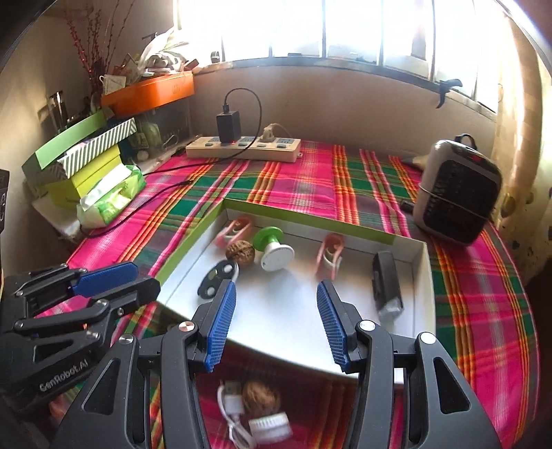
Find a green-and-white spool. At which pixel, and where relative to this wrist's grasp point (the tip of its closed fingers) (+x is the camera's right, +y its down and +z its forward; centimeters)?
(273, 247), offset (-0.2, -2.2, 6.6)

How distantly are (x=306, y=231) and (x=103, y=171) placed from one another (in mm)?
446

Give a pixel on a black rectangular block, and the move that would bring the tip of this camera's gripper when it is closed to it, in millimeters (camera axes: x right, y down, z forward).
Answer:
(386,287), offset (98, 12, 34)

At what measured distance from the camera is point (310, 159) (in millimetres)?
413

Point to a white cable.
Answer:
(233, 408)

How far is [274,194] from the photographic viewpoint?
31.3cm

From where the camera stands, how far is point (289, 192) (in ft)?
1.041

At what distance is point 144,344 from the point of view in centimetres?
6.6

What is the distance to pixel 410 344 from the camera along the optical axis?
65 millimetres

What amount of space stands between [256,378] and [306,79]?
1.875 ft

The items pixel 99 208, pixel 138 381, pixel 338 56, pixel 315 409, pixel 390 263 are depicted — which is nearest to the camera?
pixel 138 381

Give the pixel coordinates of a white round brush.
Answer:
(269,427)

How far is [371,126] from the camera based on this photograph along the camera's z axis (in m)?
0.441

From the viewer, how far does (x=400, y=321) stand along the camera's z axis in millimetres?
161

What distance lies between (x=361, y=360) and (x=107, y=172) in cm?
53.0

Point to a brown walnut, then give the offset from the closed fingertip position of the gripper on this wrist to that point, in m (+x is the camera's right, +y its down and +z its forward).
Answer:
(240, 253), offset (-0.033, -0.015, 0.074)

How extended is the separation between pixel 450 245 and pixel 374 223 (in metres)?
0.127

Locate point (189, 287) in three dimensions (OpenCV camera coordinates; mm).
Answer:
(-86, 57, 198)

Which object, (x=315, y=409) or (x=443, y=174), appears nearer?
(x=315, y=409)

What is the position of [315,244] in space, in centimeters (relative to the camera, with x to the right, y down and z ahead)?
(4.7, 1.4, 23.5)

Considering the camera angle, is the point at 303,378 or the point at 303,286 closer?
the point at 303,378

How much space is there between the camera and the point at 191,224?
272 millimetres
